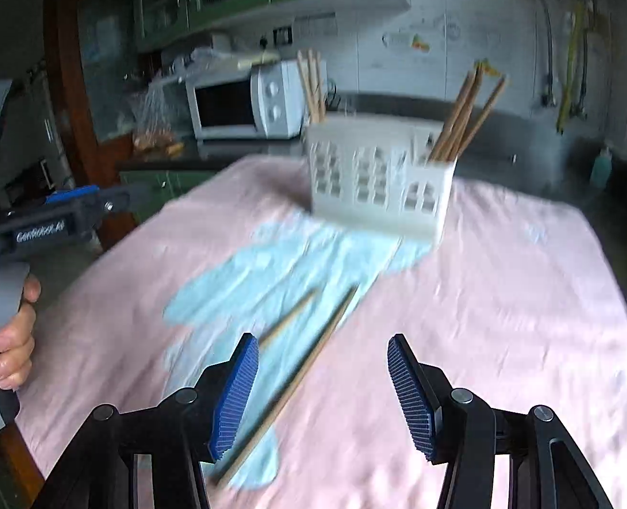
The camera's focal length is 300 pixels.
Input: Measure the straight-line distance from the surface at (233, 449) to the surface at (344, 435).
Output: 84 mm
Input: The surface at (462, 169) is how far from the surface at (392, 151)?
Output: 417 mm
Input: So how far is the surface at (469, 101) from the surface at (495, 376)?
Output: 247 mm
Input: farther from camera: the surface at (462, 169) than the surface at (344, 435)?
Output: yes
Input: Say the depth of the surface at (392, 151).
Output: 315 mm
